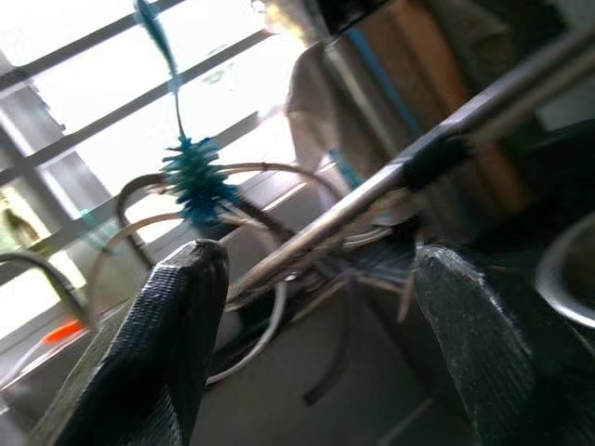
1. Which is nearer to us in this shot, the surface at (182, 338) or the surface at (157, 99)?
The surface at (182, 338).
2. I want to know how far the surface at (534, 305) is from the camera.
~6.5cm.
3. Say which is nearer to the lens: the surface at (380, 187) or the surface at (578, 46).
The surface at (578, 46).
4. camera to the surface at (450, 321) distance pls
~8.3cm.
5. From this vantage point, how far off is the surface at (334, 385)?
~49.3cm.
